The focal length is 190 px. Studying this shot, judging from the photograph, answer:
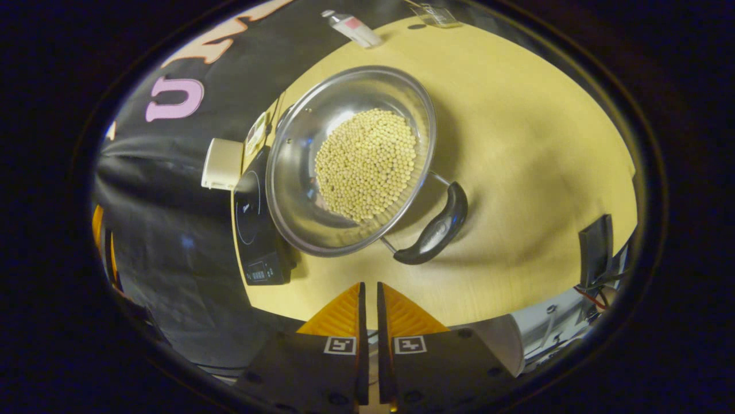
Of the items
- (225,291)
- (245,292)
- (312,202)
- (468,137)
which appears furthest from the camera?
(245,292)

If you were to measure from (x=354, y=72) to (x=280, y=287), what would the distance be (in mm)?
530

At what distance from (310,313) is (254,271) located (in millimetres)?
185

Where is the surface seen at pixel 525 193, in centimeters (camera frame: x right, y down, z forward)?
(16.4, -2.2, 14.1)

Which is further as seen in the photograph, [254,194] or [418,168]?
[254,194]

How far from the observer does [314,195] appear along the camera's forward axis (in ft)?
0.969

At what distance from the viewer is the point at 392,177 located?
9.04 inches

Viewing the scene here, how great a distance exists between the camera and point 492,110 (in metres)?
0.157

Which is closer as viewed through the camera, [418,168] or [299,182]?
[418,168]

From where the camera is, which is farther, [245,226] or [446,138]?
[245,226]

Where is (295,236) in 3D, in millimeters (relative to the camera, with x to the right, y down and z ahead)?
(-99, 38, 235)

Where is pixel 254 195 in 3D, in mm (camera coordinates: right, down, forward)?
(-271, -43, 378)

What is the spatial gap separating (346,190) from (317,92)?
0.647 feet

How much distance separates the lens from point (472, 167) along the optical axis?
0.579 feet

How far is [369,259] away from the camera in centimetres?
24.7

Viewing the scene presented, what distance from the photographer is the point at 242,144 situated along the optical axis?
0.640 meters

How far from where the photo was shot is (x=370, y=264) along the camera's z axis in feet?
0.806

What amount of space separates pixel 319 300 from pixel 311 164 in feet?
0.932

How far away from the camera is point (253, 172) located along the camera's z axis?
394mm

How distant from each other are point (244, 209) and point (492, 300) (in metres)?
0.552

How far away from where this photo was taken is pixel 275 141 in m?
0.266

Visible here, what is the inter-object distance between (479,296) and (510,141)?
0.200m

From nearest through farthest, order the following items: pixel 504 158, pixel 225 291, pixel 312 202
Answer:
1. pixel 504 158
2. pixel 312 202
3. pixel 225 291
